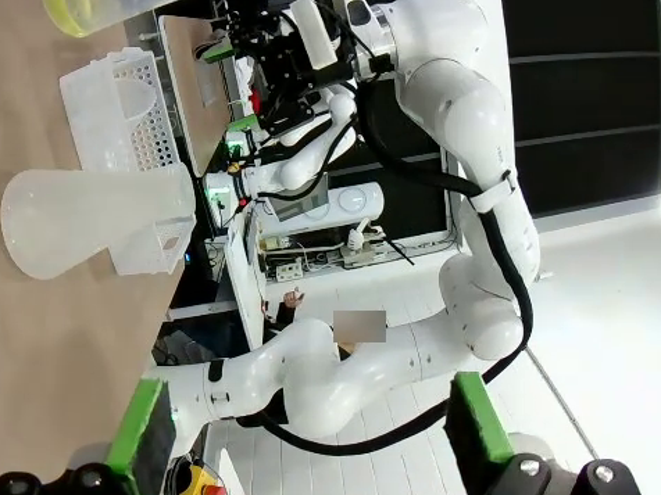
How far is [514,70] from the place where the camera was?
14.322 feet

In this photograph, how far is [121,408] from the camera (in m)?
0.537

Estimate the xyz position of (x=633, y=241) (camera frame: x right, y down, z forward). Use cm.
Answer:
(311.0, -5.5, 451.6)

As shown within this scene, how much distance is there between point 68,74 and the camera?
0.508 m

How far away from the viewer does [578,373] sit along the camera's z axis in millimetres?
3211

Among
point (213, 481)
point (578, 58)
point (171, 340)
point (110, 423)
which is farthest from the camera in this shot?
point (578, 58)

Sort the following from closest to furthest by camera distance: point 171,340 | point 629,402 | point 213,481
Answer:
point 213,481 → point 171,340 → point 629,402

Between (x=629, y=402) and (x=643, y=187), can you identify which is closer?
(x=629, y=402)

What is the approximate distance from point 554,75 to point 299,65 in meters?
4.719

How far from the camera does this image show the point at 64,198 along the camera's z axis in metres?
0.379

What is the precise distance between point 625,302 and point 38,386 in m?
4.376

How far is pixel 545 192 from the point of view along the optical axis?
4982 mm

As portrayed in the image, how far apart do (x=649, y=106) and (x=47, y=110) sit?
5842 millimetres

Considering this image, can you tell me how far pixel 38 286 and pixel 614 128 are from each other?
18.396 ft

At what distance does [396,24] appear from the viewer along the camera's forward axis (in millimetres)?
536

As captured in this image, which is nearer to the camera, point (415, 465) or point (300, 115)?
point (300, 115)

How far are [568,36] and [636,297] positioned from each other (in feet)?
8.350

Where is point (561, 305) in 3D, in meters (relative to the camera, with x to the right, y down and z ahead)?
(1.941, 0.487, 3.905)

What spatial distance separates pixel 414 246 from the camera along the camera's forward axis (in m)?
5.078

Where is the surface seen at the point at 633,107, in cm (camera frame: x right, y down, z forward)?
(330.6, -151.1, 463.6)

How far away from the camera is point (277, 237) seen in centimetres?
317.4

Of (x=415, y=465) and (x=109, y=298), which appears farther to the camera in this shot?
(x=415, y=465)

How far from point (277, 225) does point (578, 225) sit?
3.546m
